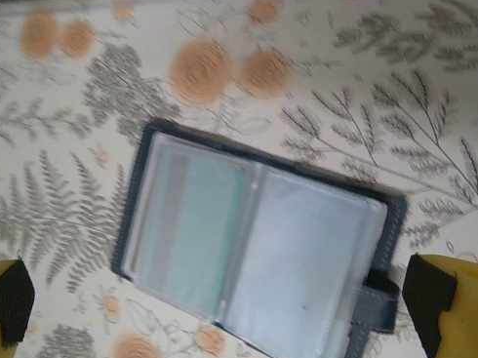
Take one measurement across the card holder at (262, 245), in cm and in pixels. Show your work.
True span ~ 16.1 cm
Edge pixels: (125, 207), (396, 297)
Apparent span = sqrt((396 - 125)**2 + (297 - 207)**2) = 286 px
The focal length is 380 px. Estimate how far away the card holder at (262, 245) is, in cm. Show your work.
Distance from the camera = focal length * true span / apparent span = 380 * 16.1 / 286 = 21.4 cm
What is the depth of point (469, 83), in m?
0.18
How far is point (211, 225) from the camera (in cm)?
22.0
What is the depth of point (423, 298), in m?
0.09
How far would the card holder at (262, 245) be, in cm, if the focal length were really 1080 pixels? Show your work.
Distance from the camera = focal length * true span / apparent span = 1080 * 16.1 / 286 = 60.8 cm
